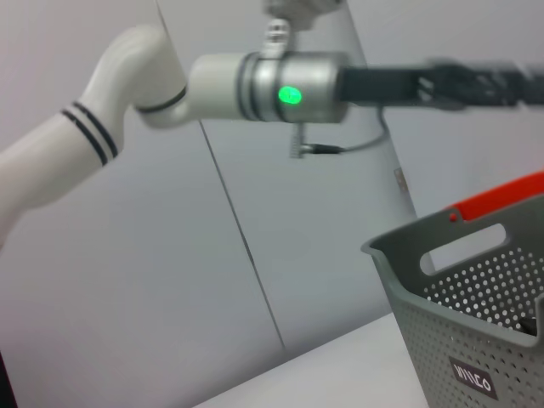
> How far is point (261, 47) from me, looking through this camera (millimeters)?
832 mm
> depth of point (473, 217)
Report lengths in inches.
23.7 in
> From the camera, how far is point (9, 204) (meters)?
0.417 m
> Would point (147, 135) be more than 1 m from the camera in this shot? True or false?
false
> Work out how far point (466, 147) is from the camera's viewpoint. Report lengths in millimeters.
823 mm
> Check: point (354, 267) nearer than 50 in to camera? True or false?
true
